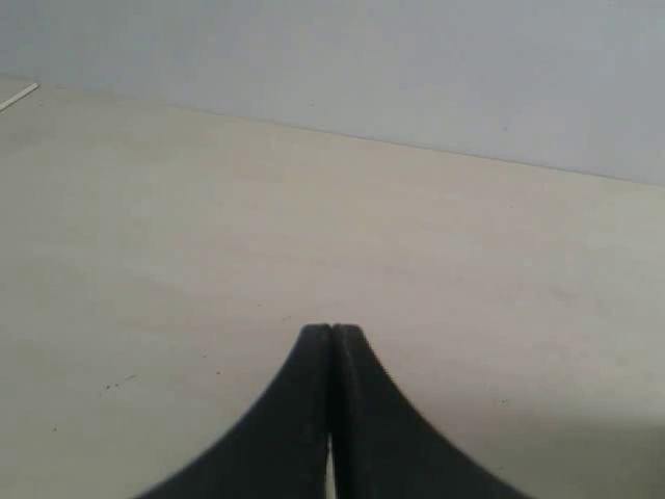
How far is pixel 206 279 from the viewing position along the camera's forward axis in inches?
15.92

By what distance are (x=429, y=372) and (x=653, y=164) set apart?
51.5 cm

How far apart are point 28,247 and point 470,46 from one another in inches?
19.87

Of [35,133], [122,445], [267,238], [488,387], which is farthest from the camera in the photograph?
[35,133]

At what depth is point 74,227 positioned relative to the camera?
1.422ft

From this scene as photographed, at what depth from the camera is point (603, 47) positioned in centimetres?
60.2

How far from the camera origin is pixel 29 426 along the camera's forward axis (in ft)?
0.931

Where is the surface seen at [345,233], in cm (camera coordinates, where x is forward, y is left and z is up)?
(48.9, -1.4, -0.7)

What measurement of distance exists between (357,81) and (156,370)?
0.436 metres

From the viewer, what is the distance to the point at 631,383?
15.13 inches

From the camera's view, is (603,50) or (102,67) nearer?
(603,50)

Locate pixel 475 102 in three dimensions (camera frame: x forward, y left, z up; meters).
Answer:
(0.646, -0.182, 0.156)

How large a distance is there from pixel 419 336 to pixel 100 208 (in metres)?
0.300

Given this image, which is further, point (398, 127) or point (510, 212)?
point (398, 127)

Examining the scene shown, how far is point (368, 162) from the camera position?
2.045ft

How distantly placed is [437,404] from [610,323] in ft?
0.649

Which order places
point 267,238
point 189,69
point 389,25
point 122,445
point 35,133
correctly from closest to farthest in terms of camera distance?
point 122,445, point 267,238, point 35,133, point 389,25, point 189,69

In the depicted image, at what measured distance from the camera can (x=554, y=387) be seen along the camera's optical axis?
0.369 meters

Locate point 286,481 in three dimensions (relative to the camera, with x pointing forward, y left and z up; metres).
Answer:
(0.061, 0.005, -0.030)

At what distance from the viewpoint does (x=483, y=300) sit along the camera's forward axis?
437mm

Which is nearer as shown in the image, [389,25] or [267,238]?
[267,238]

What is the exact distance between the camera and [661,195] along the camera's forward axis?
67.5 centimetres

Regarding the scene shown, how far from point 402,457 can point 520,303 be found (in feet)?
1.334
